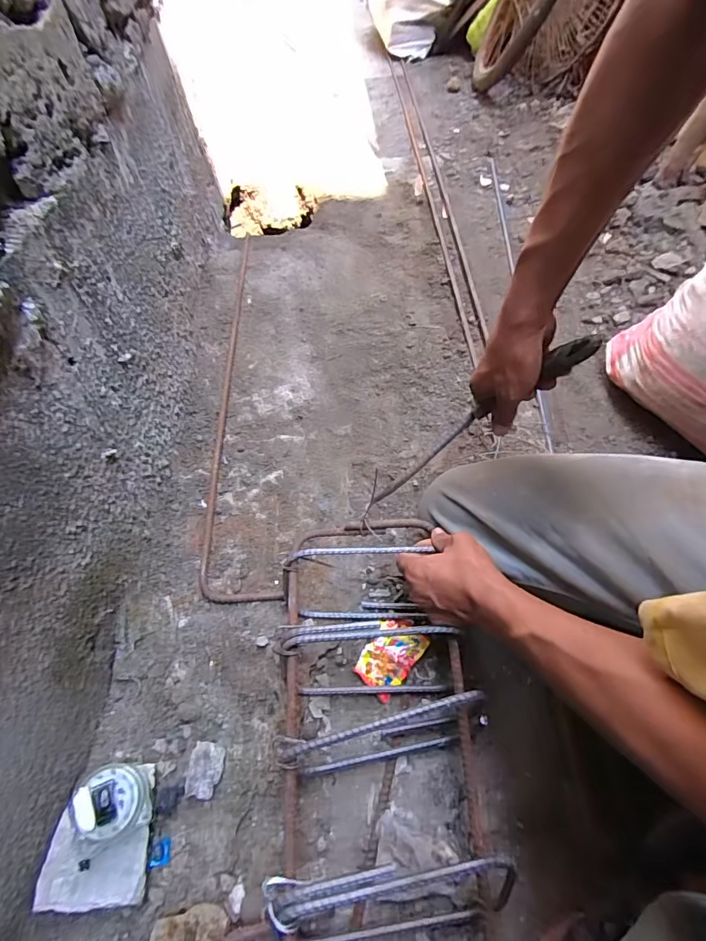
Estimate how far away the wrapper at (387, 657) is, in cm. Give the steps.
Opposite edges: (410, 621), (366, 685)
True span ≈ 9.3 cm
Apparent span = √((410 − 366)² + (685 − 621)²) = 78 px
Focal length ≈ 460 px
Distance = focal length × true span / apparent span = 460 × 9.3 / 78 = 54.8 cm
